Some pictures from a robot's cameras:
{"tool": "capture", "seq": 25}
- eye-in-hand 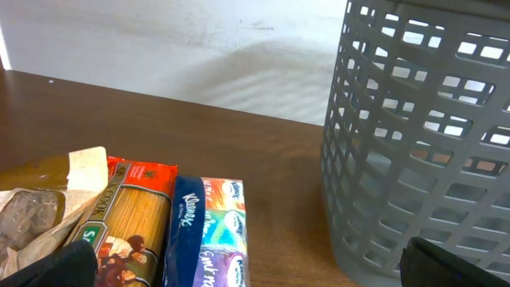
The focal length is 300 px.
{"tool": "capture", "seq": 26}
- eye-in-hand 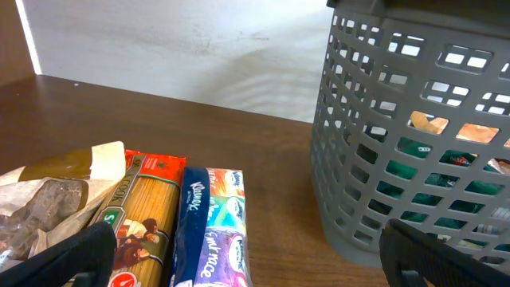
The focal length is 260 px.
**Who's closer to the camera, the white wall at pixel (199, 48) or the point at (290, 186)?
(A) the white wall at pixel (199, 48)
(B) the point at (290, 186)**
(B) the point at (290, 186)

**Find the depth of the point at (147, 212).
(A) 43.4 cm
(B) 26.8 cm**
(B) 26.8 cm

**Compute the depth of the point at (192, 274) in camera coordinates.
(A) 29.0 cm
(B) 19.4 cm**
(B) 19.4 cm

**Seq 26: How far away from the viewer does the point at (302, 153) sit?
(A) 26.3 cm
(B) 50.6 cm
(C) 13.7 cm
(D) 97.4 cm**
(B) 50.6 cm

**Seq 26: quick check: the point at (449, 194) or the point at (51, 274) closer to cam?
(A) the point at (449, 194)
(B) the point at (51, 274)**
(B) the point at (51, 274)

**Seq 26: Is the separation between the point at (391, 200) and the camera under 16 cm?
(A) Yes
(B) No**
(B) No

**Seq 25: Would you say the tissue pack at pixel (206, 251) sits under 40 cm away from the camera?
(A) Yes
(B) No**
(A) Yes

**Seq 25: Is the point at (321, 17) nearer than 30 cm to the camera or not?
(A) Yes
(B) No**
(B) No

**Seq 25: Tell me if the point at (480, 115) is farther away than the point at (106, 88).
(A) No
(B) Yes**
(A) No

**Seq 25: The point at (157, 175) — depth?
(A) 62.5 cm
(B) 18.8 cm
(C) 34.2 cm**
(C) 34.2 cm

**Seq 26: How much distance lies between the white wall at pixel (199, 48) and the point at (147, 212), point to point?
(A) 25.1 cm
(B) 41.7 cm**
(B) 41.7 cm

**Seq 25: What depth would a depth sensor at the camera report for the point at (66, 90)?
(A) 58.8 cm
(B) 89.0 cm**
(A) 58.8 cm

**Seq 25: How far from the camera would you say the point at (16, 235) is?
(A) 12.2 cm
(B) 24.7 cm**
(B) 24.7 cm

